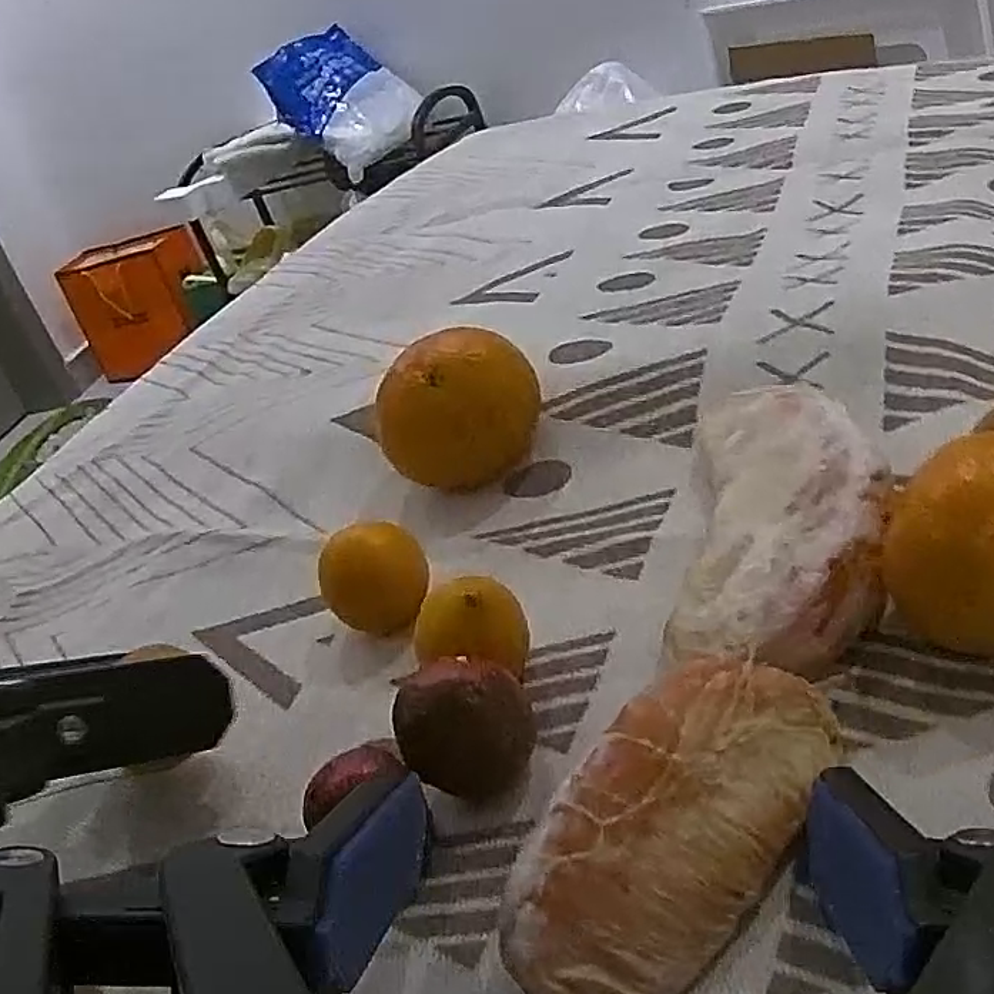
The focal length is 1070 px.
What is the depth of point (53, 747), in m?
0.147
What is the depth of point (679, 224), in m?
0.379
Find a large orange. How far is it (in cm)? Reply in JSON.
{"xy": [454, 408], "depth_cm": 26.5}
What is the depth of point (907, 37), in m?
1.523
